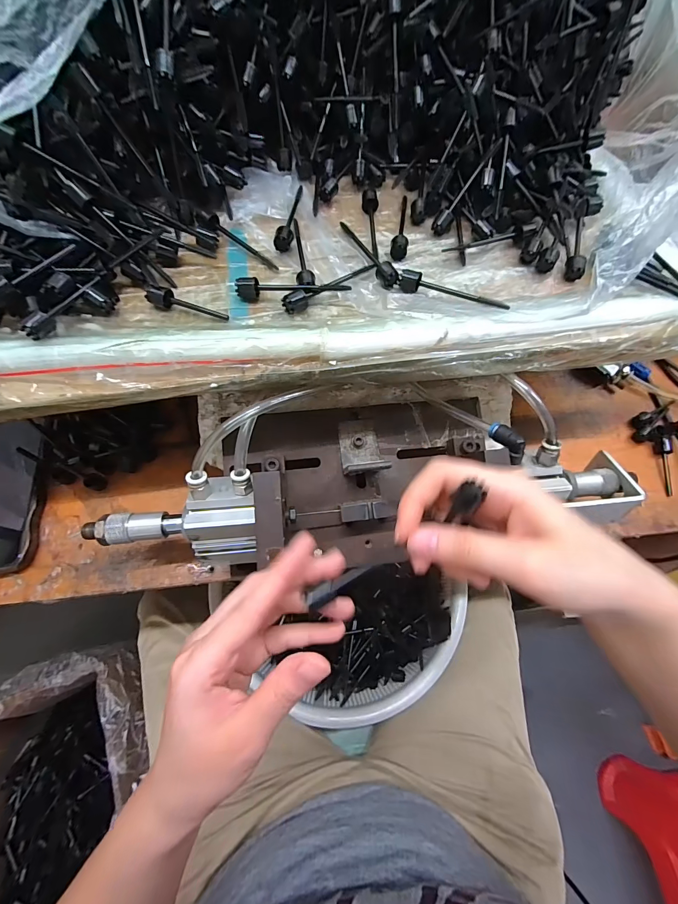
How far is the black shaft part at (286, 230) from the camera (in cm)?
31.0
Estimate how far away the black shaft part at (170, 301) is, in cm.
26.4
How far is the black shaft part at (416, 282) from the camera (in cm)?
27.7
